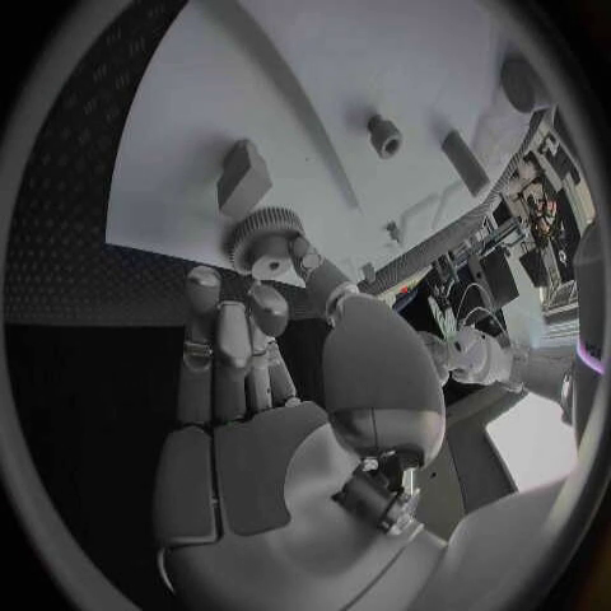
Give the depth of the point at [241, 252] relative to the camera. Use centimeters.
11
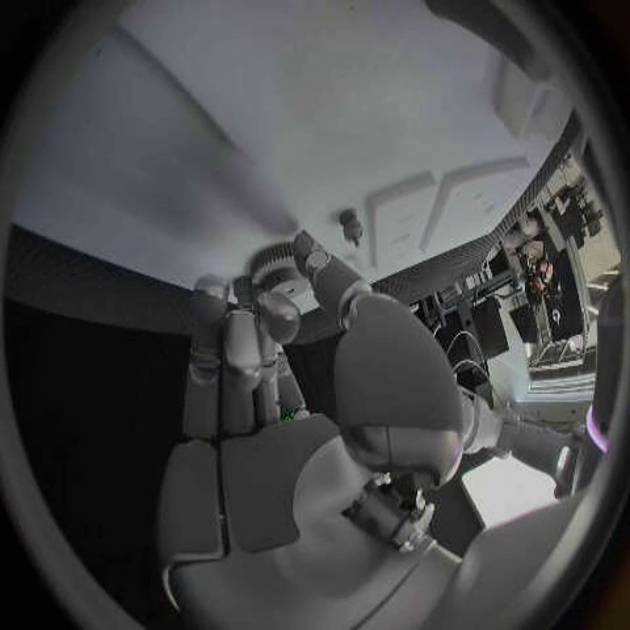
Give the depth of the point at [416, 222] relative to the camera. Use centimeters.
13
